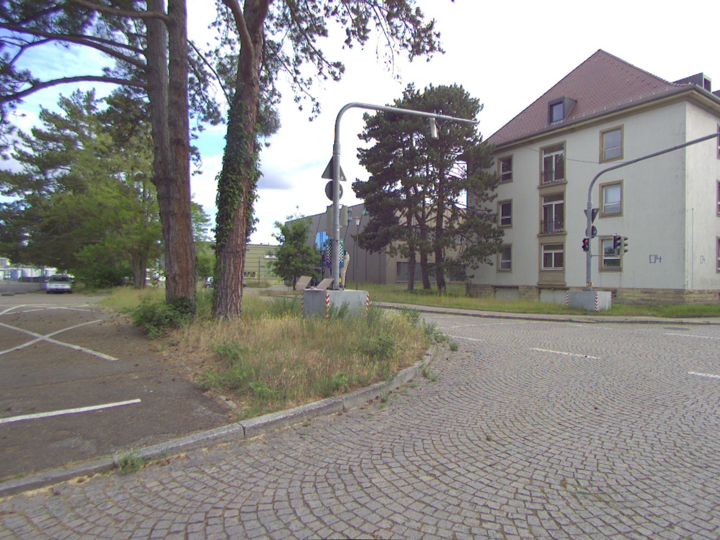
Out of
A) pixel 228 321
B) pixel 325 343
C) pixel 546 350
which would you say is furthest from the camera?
pixel 228 321

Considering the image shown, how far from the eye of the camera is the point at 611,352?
9052mm

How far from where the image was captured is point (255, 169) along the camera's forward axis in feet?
35.4

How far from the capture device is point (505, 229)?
3602 centimetres

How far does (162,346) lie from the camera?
8027 millimetres

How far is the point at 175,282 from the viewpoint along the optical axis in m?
10.7

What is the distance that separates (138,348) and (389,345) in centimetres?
450

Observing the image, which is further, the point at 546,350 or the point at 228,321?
the point at 228,321

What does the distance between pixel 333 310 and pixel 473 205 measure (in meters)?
29.6

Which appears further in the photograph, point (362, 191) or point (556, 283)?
point (362, 191)

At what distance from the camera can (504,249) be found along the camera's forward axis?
1479 inches

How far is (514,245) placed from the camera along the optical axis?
35246mm

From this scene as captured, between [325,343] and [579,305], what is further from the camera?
[579,305]

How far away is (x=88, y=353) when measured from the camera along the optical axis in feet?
24.3

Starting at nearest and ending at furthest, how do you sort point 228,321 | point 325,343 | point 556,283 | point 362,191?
point 325,343 < point 228,321 < point 556,283 < point 362,191

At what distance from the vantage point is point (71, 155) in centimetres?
3921

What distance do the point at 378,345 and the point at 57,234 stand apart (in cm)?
4104

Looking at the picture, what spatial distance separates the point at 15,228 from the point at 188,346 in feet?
135

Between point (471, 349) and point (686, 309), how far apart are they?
19.6 meters

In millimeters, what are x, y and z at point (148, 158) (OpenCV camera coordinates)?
(-5155, -2626, 10804)

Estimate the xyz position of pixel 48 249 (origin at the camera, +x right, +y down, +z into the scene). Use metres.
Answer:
(-27.47, -1.71, 38.97)

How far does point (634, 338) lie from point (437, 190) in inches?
1017

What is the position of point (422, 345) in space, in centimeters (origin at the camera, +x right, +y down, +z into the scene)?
(125, 146, 886)
